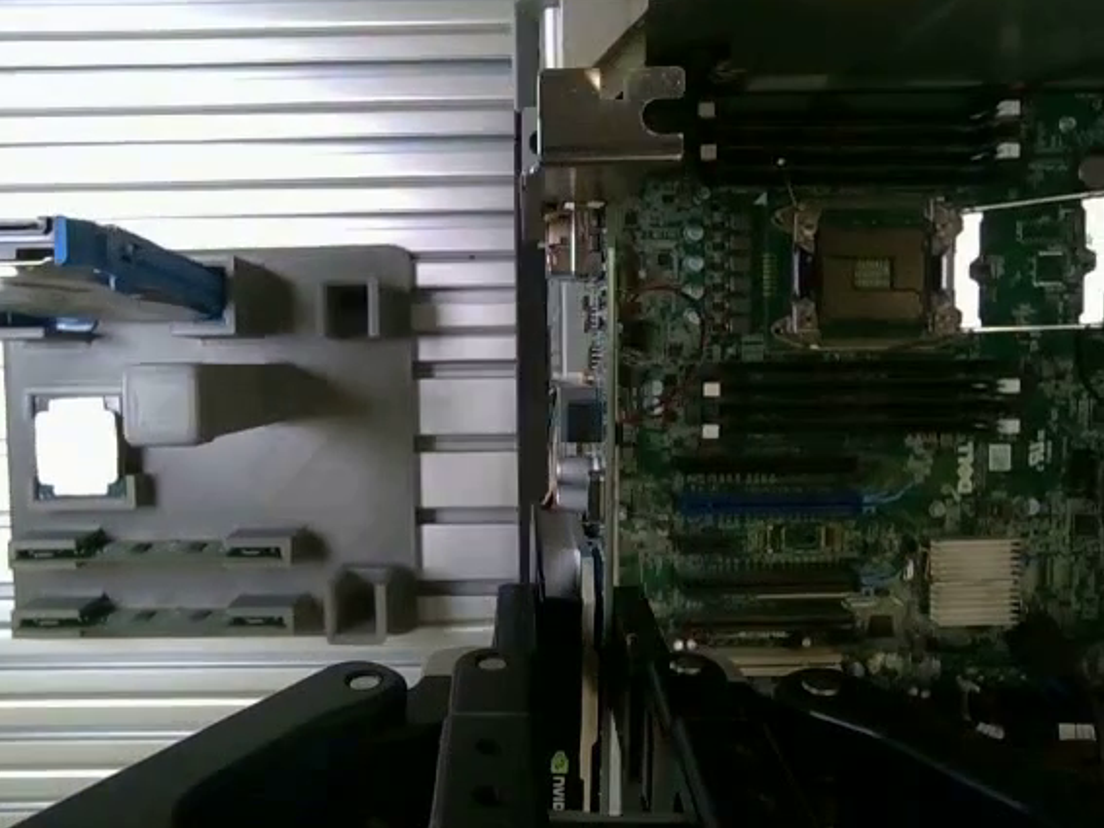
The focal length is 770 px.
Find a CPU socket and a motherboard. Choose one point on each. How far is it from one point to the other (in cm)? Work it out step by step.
CPU socket: pixel (871, 277), depth: about 38.7 cm
Motherboard: pixel (871, 367), depth: about 38.8 cm
Difference across the image: about 4.5 cm
Depth difference = 38.8 - 38.7 = 0.1 cm
Distance = sqrt(difference across the image^2 + depth difference^2) = sqrt(4.5^2 + 0.1^2) = 4.5 cm
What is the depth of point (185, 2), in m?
0.404
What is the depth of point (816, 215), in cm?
38.6
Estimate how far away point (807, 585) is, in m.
0.395
